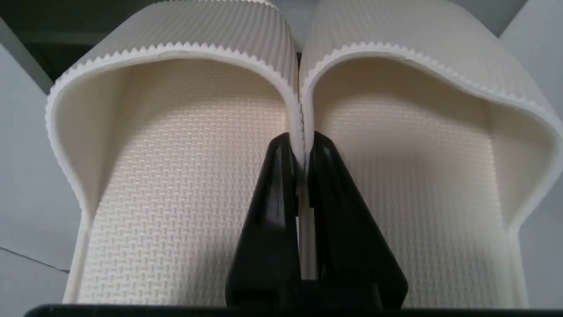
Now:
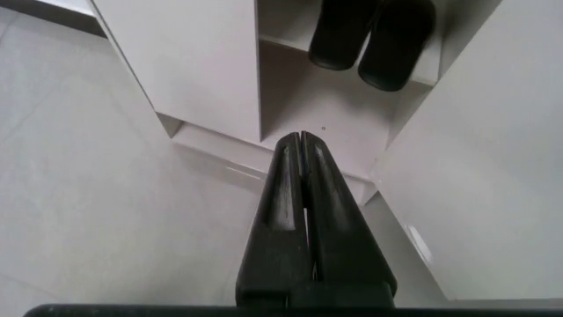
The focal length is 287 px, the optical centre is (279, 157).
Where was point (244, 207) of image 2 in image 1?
out of view
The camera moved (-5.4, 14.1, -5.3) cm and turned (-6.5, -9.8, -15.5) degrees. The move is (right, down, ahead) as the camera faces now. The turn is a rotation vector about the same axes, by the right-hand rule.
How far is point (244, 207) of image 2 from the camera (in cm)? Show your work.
In image 1: out of view, so can't triangulate
Depth ≈ 68.6 cm
